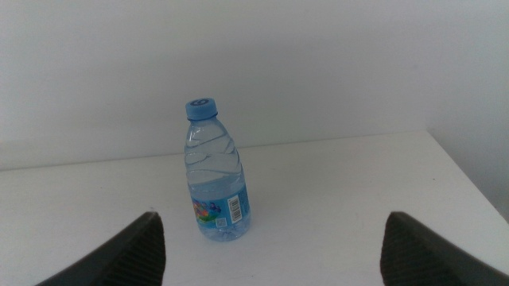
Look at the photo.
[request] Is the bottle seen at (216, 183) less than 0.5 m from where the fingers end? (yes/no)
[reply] yes
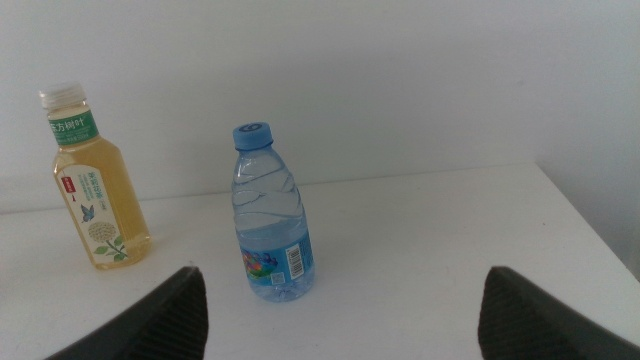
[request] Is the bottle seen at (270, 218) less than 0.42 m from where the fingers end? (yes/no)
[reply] yes
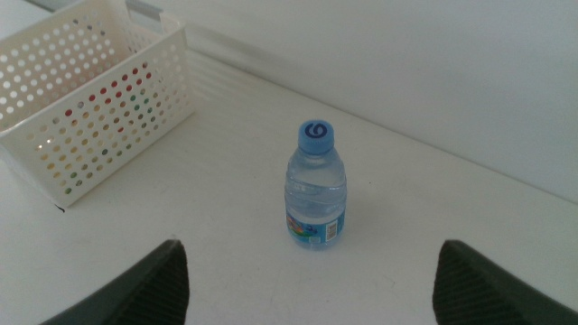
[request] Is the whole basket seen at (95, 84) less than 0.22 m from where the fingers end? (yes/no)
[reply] no
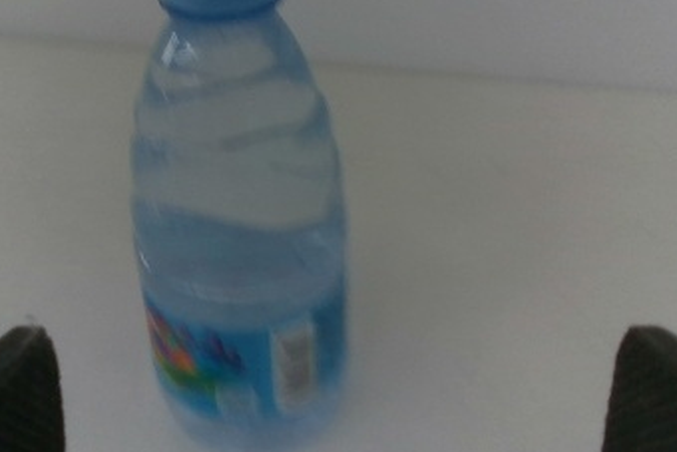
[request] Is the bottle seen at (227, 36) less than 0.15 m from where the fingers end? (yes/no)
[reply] yes
